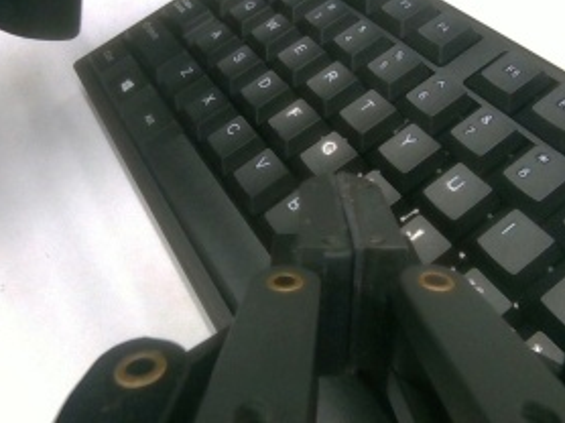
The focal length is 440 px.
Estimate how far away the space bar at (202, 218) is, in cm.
13.6
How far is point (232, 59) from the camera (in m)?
0.165
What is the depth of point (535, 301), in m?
0.101
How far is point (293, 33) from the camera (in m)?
0.167
